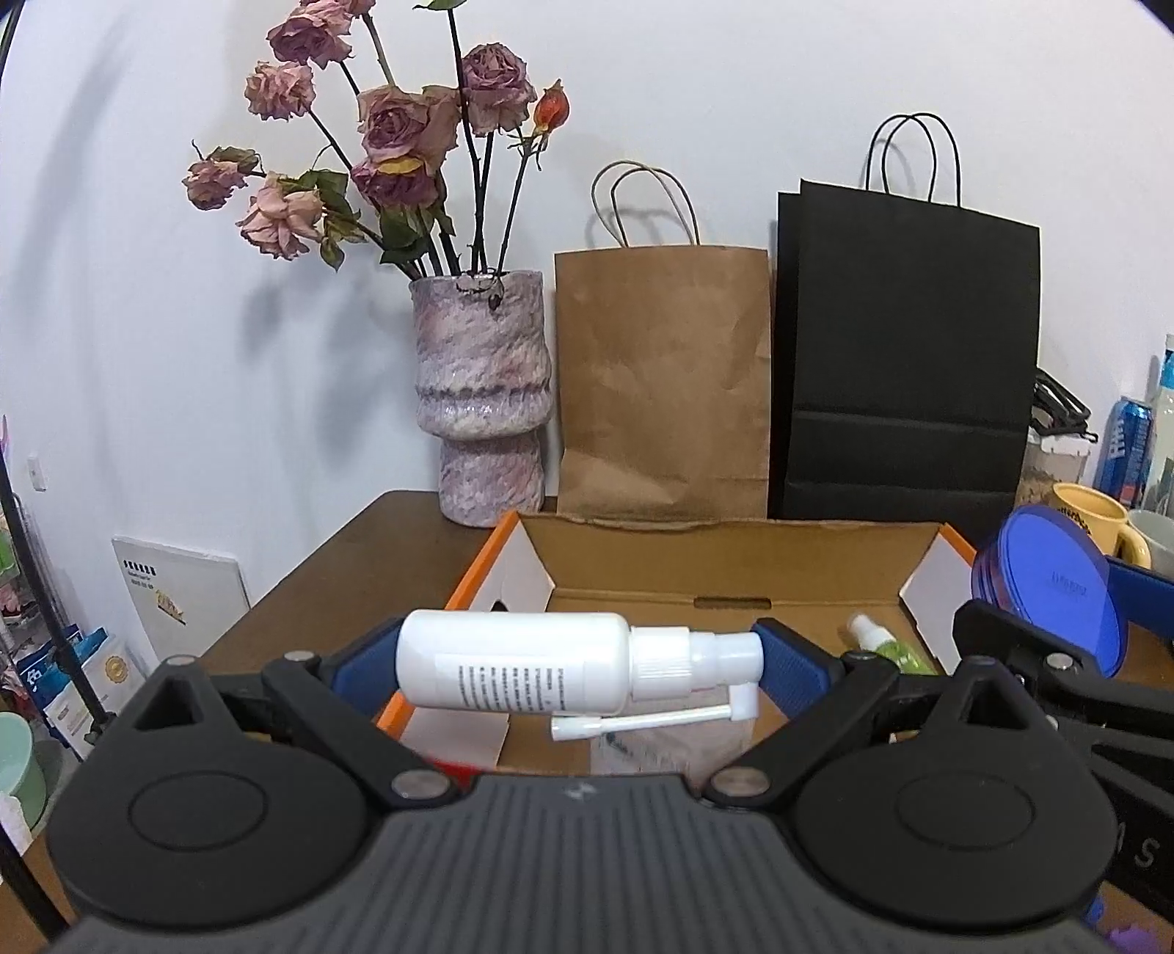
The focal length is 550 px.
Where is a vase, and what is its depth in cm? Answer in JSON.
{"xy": [483, 356], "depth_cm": 46.3}
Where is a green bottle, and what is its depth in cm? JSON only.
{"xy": [878, 634], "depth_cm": 31.2}
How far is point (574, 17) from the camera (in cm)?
42.9
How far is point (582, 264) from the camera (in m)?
0.503
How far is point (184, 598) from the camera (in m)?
0.835
